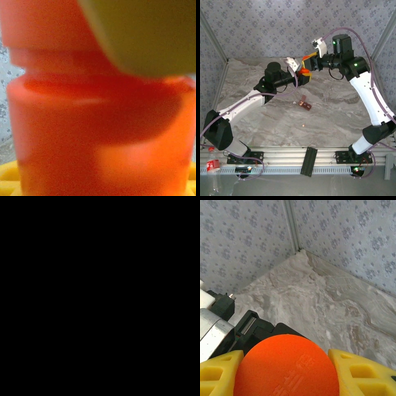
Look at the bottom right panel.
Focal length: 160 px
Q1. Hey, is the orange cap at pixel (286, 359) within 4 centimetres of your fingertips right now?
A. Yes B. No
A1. A. Yes

